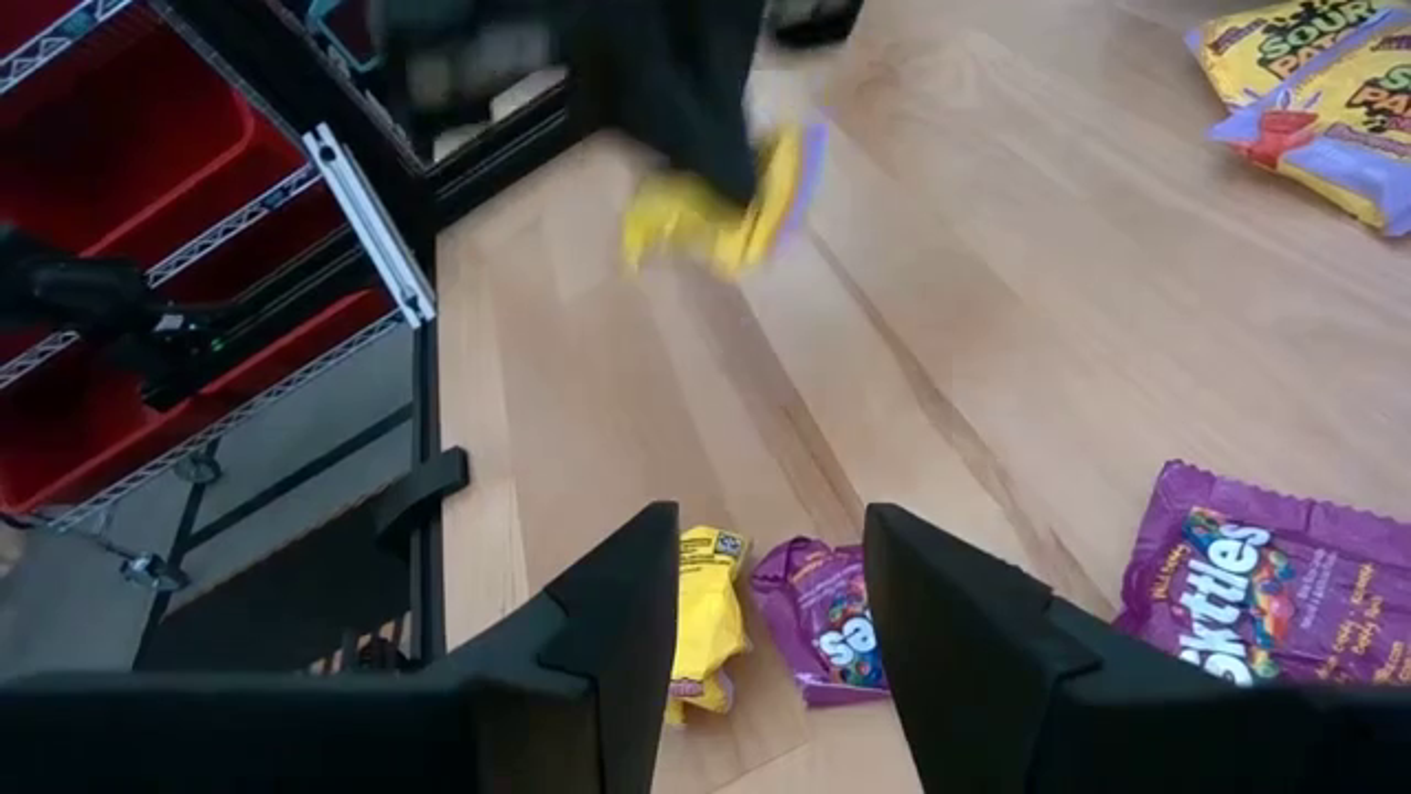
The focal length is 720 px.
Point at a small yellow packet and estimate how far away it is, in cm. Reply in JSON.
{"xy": [706, 623], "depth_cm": 22.5}
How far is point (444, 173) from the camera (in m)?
0.561
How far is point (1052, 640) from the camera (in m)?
0.065
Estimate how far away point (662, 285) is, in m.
0.392
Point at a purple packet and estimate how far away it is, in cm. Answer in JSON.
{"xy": [821, 629], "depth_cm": 22.6}
